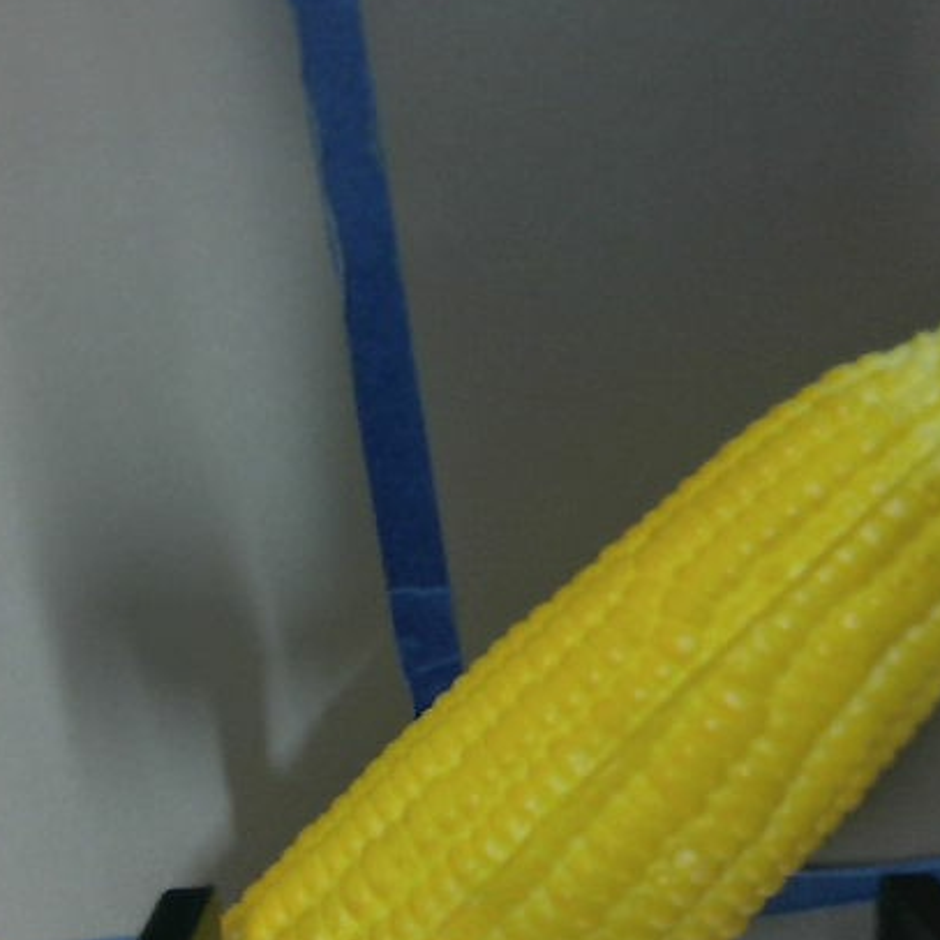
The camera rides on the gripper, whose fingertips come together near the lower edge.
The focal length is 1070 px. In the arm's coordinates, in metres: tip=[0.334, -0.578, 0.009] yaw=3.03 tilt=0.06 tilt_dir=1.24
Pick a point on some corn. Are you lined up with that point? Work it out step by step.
Corn: at (571, 834)
Spot straight below the gripper: (539, 905)
Offset right in the image ≈ 0.003 m
Offset up in the image ≈ 0.021 m
Image right, in the arm's axes = (cos(yaw), sin(yaw)) = (cos(3.03), sin(3.03)) = (-0.994, 0.111)
Image up, in the arm's axes = (-sin(yaw), cos(yaw)) = (-0.111, -0.994)
Move = offset right × image right + offset up × image up = 0.003 × (-0.994, 0.111) + 0.021 × (-0.111, -0.994) = (-0.005, -0.021) m
New position = tip + move = (0.334, -0.578) + (-0.005, -0.021) = (0.329, -0.599) m
Length of the move = √((-0.005)² + (-0.021)²) = 0.022 m
Lined up (within 0.02 m)? 0.022 ≥ 0.02, so no
